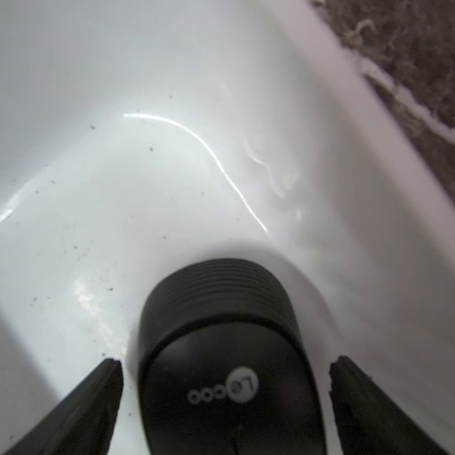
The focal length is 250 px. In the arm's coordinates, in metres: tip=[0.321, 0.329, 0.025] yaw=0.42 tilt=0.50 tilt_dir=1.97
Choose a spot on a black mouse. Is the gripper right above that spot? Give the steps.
Black mouse: pixel (229, 397)
Spot straight below the gripper: (224, 373)
Offset right in the picture ≈ 0.001 m
Offset up in the picture ≈ 0.003 m
Picture right, in the arm's axes = (cos(yaw), sin(yaw)) = (cos(0.42), sin(0.42)) = (0.913, 0.408)
Picture up, in the arm's axes = (-sin(yaw), cos(yaw)) = (-0.408, 0.913)
Move = offset right * picture right + offset up * picture up = 0.001 * (0.913, 0.408) + 0.003 * (-0.408, 0.913) = (0.000, 0.003) m
Goal = tip + move = (0.321, 0.329) + (0.000, 0.003) = (0.321, 0.332) m
Length of the move = sqrt(0.000^2 + 0.003^2) = 0.003 m
Lined up (within 0.02 m)? 0.003 < 0.02, so yes
